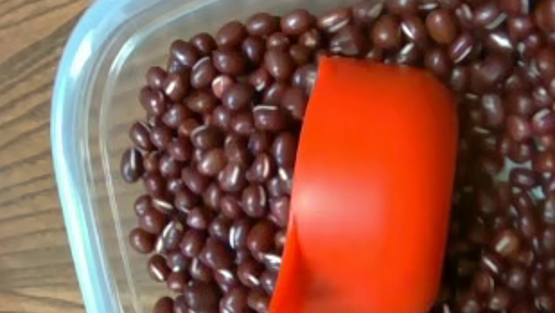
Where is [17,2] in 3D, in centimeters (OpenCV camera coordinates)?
(-11.3, -6.6, 26.0)

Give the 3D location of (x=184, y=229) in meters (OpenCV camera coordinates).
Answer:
(-0.024, 0.019, 0.148)

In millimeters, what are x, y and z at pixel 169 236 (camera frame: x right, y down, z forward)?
(-28, 21, 149)

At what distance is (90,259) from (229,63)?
0.195 ft

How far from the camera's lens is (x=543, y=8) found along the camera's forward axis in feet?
0.414

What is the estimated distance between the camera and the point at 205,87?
14.5cm

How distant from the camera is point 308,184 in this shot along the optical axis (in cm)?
10.9

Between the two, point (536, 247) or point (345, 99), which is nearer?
point (345, 99)

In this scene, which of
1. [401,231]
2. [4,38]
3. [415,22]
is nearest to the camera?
[401,231]

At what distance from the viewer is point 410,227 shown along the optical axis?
10.9 centimetres

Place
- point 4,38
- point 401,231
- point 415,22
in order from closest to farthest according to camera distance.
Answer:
point 401,231 → point 415,22 → point 4,38

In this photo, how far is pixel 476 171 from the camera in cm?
14.2

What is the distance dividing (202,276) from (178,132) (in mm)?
37

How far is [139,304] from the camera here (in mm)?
151

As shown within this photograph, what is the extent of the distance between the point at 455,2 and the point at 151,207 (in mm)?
87

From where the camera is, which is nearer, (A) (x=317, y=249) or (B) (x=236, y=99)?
(A) (x=317, y=249)

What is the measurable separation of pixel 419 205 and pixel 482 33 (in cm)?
4.7

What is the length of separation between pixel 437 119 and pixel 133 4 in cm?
6.7

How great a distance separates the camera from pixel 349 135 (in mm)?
110

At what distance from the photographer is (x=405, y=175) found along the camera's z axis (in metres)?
0.109

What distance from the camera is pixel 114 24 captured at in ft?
0.429

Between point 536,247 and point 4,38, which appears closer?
point 536,247

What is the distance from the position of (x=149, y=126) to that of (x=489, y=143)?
8.4 centimetres
